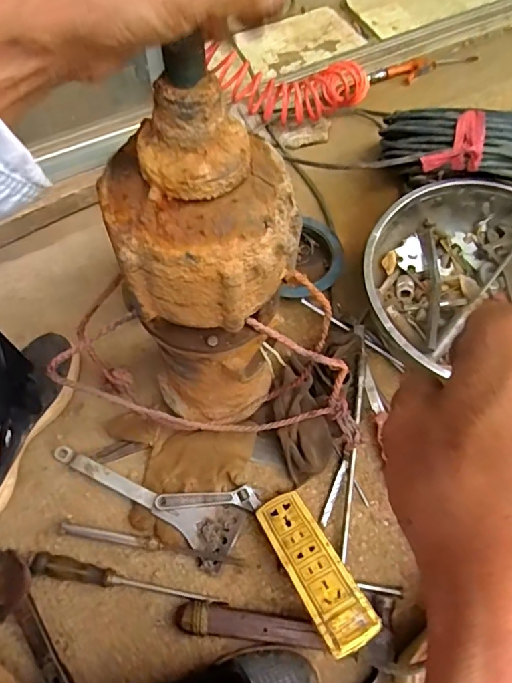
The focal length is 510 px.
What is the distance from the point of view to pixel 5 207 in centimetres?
31.8

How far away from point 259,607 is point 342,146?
31.15 inches

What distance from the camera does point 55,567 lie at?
61.6 centimetres

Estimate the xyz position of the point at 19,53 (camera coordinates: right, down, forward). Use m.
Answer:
(-0.117, -0.142, 0.252)

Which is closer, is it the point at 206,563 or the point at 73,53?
the point at 73,53

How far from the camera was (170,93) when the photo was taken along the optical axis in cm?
32.0

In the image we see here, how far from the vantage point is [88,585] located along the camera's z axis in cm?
63.6

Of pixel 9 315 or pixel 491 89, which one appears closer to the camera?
pixel 9 315

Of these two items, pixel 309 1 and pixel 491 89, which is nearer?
pixel 491 89

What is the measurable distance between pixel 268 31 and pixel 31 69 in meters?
1.09

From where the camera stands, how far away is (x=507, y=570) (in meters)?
0.11

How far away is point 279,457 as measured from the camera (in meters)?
0.70

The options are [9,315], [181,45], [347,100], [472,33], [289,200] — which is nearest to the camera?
[181,45]

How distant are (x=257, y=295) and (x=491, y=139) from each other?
1.543 feet

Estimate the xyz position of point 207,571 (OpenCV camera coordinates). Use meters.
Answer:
(-0.060, 0.285, 0.632)

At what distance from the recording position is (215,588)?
0.63m

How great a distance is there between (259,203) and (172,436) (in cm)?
40.6

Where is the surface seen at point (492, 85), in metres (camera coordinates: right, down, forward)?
(0.488, -0.529, 1.052)

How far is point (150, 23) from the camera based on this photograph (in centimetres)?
25.5

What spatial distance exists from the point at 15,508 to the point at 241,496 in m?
0.30

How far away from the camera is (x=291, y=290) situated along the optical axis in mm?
786

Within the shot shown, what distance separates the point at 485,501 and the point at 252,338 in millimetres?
391

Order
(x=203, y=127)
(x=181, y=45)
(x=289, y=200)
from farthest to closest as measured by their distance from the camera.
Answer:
(x=289, y=200) → (x=203, y=127) → (x=181, y=45)
